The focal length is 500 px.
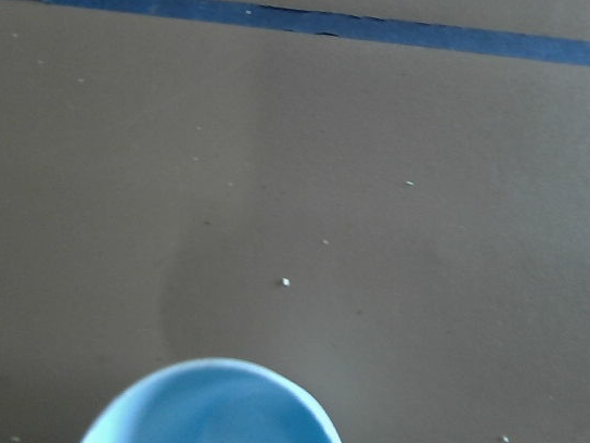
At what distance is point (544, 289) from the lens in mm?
201

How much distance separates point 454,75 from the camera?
20.4cm

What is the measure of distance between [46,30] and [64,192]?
72 millimetres

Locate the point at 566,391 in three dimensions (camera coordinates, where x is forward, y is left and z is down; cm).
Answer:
(20.0, -10.8, 6.7)

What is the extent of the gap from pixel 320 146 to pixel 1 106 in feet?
0.465

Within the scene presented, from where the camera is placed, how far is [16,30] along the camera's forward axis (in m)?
0.220

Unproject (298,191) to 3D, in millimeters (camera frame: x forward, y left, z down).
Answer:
(209, -2, -13)

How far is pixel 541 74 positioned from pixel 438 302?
10.2 cm

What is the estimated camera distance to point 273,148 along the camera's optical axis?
8.28 inches

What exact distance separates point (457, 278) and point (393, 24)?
108 millimetres

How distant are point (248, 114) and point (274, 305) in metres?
0.081

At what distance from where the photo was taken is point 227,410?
0.206 metres

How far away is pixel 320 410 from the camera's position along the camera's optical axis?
0.207 meters

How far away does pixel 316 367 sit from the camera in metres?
0.208

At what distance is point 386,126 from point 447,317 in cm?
8.2

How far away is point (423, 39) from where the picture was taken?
0.675 feet

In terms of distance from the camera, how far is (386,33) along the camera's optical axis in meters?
0.207

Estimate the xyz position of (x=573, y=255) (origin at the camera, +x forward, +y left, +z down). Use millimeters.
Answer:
(200, -111, 14)
